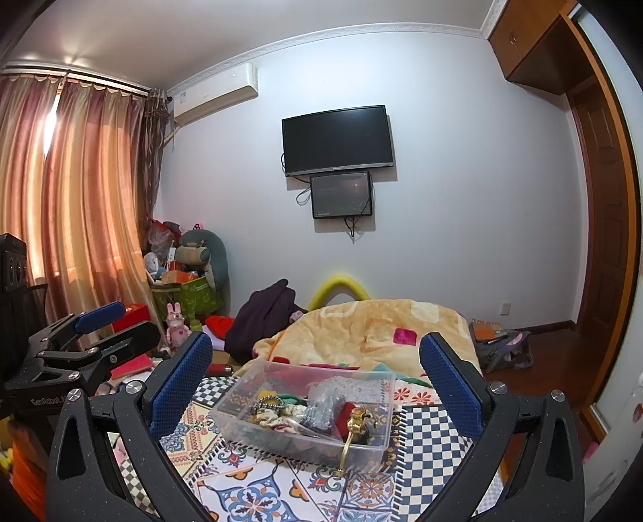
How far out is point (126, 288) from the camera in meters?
1.492

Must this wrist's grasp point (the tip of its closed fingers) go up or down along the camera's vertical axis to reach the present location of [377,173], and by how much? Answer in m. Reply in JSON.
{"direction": "up", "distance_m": 0.652}

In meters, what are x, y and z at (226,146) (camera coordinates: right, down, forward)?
(-0.721, -0.981, 1.769)

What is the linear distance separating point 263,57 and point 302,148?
3.419ft

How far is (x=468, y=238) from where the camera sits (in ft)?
4.755

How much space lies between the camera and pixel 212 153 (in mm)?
1815

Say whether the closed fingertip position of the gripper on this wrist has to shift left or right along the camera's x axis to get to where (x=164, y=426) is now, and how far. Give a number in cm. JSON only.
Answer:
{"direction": "left", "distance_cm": 5.7}

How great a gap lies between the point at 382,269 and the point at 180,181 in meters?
1.896

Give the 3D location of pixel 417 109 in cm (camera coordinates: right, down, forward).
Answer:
(71.0, -108.4, 135.1)

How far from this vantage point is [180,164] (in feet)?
6.283

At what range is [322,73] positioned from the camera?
4.768 feet

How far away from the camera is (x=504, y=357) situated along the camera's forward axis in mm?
1111

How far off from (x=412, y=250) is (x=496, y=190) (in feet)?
2.540

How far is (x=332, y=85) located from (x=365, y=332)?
5.491 feet

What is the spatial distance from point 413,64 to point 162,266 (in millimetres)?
2517

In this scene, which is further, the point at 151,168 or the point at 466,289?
the point at 151,168

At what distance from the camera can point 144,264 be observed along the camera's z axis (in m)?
1.683

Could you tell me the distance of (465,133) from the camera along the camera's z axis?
1294mm

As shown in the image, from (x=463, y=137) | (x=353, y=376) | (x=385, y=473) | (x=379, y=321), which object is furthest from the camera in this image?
(x=463, y=137)

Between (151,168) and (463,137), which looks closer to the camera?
(463,137)

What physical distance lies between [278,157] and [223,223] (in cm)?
69.6

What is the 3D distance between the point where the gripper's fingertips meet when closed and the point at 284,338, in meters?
0.834

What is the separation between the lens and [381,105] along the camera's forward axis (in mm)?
1350

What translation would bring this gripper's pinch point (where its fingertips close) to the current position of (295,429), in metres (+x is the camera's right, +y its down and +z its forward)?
(-0.025, 0.173, 0.140)

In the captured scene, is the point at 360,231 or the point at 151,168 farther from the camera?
the point at 151,168

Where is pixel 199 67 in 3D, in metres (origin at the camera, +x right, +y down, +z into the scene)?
(-1.064, -1.842, 1.555)

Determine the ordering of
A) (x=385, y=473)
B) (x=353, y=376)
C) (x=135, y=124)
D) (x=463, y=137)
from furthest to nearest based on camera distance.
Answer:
(x=135, y=124)
(x=463, y=137)
(x=353, y=376)
(x=385, y=473)
